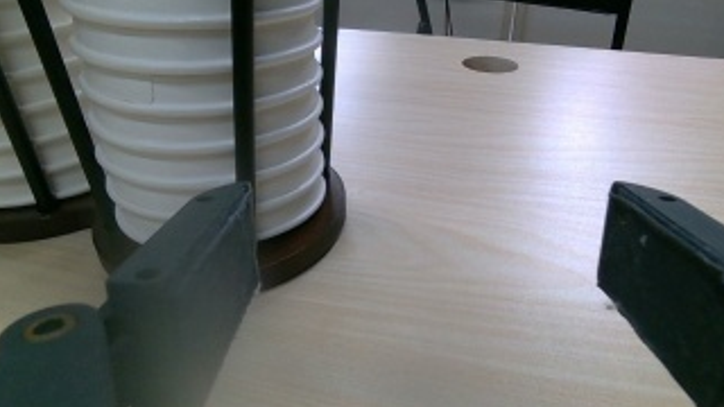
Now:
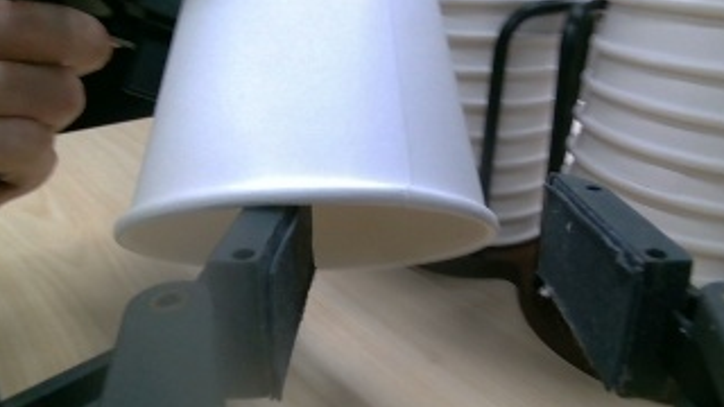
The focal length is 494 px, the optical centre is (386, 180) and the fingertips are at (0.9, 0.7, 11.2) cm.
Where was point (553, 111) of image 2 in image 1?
[32, 38]
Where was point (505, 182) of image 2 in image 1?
[40, 128]
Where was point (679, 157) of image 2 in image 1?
[144, 65]
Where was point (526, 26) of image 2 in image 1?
out of view
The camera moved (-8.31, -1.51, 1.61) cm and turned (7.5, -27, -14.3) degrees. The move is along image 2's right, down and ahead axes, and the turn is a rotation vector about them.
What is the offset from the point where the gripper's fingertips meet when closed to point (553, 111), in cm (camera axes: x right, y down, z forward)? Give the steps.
Match in image 1: (32, 38)
Lens distortion: small
With the camera's turn undone = (32, 38) rotated by (-7.5, 27, 14.3) degrees = (343, 83)
Disparity in x = 343 − 553 = -210 px
Pixels from centre = 343 − 386 = -43 px
Depth = (focal length × move right − pixels from centre × move ahead) / disparity = (494 × (-8.31) − (-43) × 1.61) / (-210) = (-4105.14 − (-69.23)) / (-210) = -4035.91 / (-210) = 19.2 cm
Right of the camera = (x − centre x) × depth / focal length = (553 − 386) × 19.2 / 494 = 6.5 cm
Down from the camera = (y − centre y) × depth / focal length = (111 − 180) × 19.2 / 494 = -2.7 cm
From the fingertips = (right, down, depth) − fingertips = (6.5, -2.7, 19.2) − (0.9, 0.7, 11.2) = (5.6, -3.4, 8.0) cm
If I closed now, would that point be between the fingertips? no
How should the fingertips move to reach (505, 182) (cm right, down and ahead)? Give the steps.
Match in image 1: (40, 128)
Lens distortion: small
With the camera's turn undone = (40, 128) rotated by (-7.5, 27, 14.3) degrees = (328, 154)
Disparity in x = 328 − 505 = -177 px
Pixels from centre = 328 − 386 = -58 px
Depth = (focal length × move right − pixels from centre × move ahead) / disparity = (494 × (-8.31) − (-58) × 1.61) / (-177) = (-4105.14 − (-93.38)) / (-177) = -4011.76 / (-177) = 22.7 cm
Right of the camera = (x − centre x) × depth / focal length = (505 − 386) × 22.7 / 494 = 5.5 cm
Down from the camera = (y − centre y) × depth / focal length = (182 − 180) × 22.7 / 494 = 0.1 cm
From the fingertips = (right, down, depth) − fingertips = (5.5, 0.1, 22.7) − (0.9, 0.7, 11.2) = (4.6, -0.6, 11.5) cm
If I closed now, would that point be between the fingertips? no
